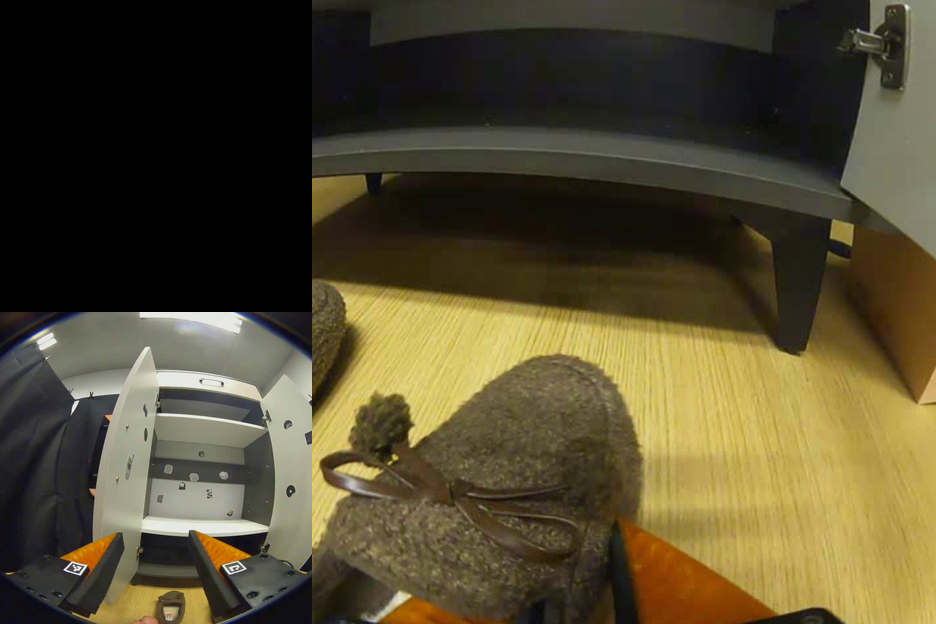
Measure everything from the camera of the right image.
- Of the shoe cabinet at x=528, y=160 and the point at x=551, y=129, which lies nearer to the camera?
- The shoe cabinet at x=528, y=160
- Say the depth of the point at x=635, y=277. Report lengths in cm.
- About 34.6 centimeters
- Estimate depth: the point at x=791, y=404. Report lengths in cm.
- About 24.0 centimeters
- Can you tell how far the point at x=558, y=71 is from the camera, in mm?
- About 397 millimeters
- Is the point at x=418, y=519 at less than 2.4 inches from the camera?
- No
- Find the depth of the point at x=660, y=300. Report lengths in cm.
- About 32.2 centimeters
